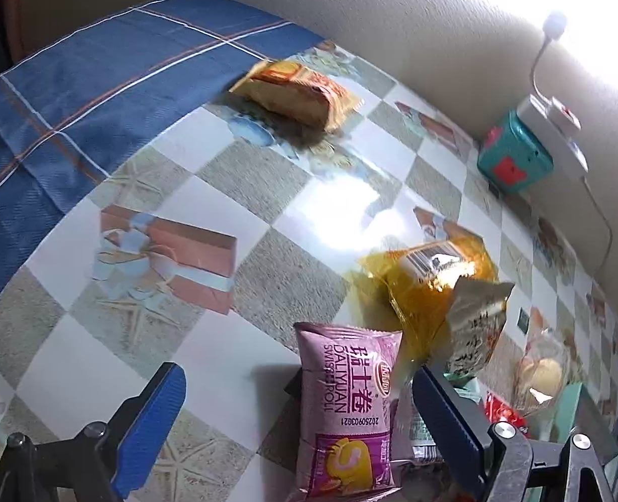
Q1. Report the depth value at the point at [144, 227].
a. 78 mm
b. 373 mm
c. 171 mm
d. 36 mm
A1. c. 171 mm

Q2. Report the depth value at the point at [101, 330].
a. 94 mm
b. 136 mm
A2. b. 136 mm

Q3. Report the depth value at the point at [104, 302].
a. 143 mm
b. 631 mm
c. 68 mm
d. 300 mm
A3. a. 143 mm

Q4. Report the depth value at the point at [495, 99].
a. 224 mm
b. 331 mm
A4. b. 331 mm

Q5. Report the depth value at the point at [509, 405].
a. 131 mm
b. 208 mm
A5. b. 208 mm

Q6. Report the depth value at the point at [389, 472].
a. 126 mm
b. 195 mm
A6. a. 126 mm

